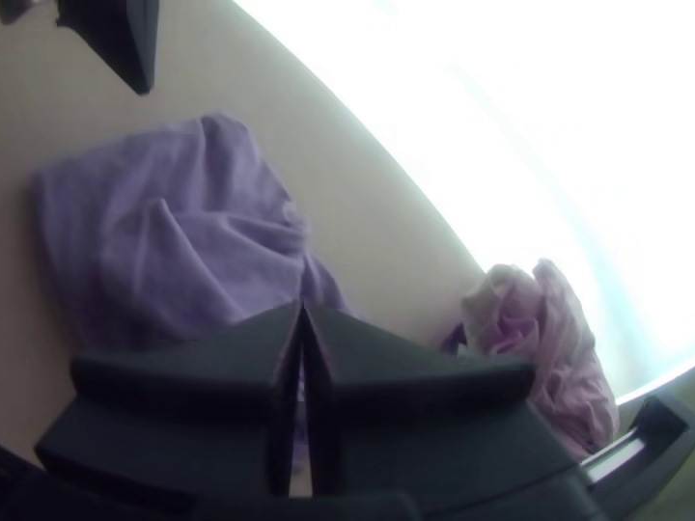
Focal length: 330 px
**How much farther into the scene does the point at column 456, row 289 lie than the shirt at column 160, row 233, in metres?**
0.272

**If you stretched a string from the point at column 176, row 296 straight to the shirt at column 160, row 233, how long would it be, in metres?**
0.033

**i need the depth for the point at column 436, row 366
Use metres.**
0.047

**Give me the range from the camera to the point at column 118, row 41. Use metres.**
0.120

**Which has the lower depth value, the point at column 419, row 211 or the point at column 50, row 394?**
point at column 50, row 394

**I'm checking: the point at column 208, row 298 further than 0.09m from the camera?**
Yes.

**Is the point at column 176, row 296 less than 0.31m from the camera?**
Yes.

